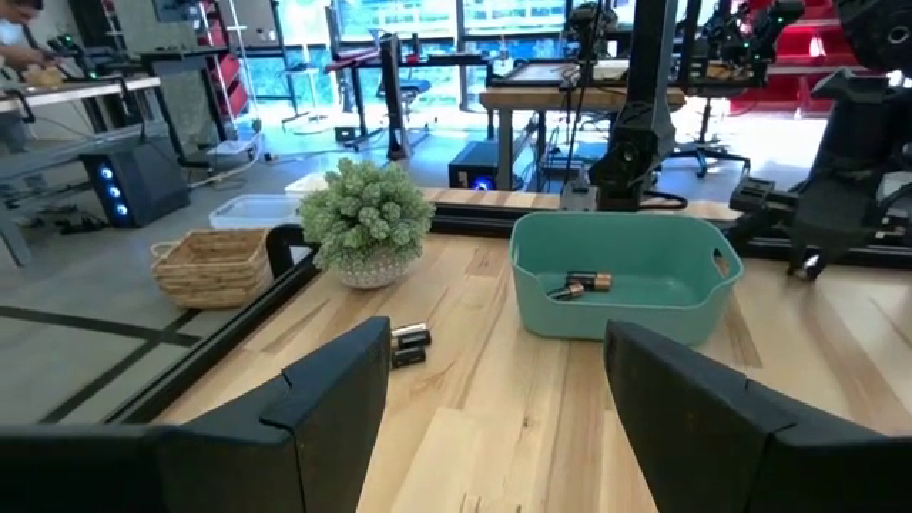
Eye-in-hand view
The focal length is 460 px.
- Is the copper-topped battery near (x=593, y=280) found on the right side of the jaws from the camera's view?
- Yep.
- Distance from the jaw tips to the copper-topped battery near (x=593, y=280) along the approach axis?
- Around 0.382 m to go.
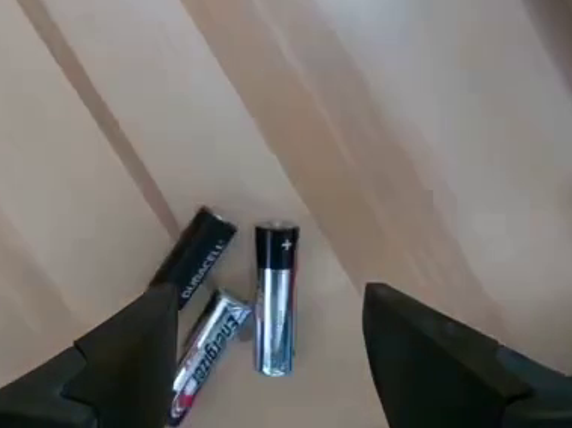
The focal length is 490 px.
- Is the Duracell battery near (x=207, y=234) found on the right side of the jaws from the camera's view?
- Nope.
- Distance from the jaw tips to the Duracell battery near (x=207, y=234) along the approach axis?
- Around 0.049 m to go.
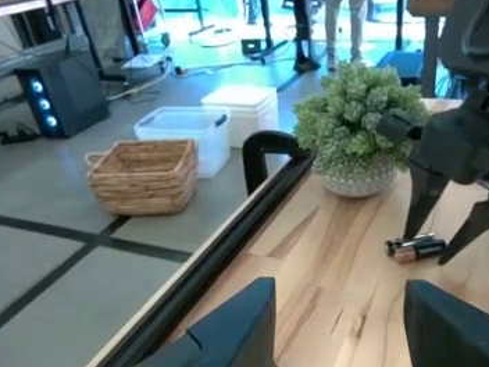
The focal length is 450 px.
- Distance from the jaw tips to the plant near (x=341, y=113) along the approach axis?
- Around 0.375 m to go.
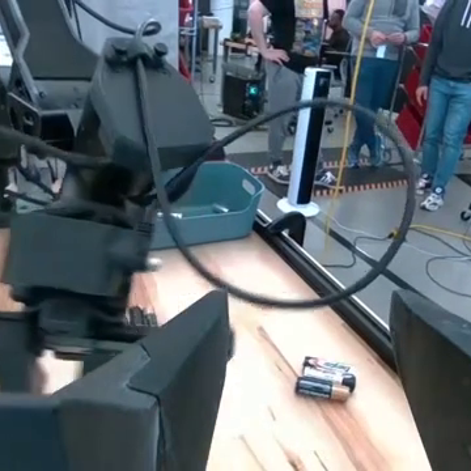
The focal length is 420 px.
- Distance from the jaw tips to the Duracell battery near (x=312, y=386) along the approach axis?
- Around 0.219 m to go.
